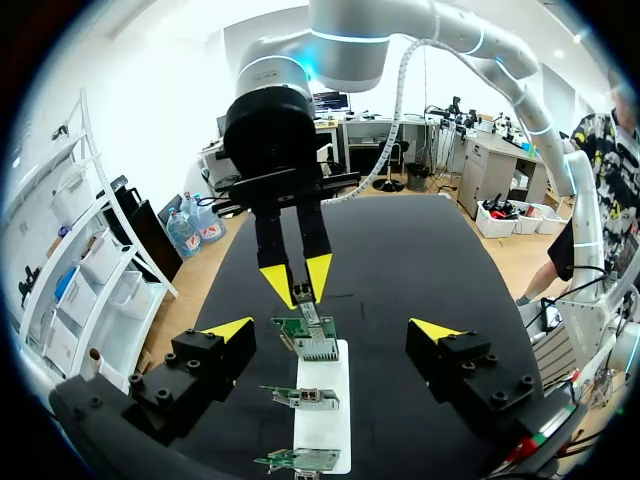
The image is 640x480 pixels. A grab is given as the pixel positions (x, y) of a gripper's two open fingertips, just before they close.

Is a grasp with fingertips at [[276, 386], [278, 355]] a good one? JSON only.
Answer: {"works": false, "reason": "finger_hits_object"}

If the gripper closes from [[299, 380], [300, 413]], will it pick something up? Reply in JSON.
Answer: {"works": true}

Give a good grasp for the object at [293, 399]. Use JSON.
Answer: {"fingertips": [[303, 383], [303, 410]]}

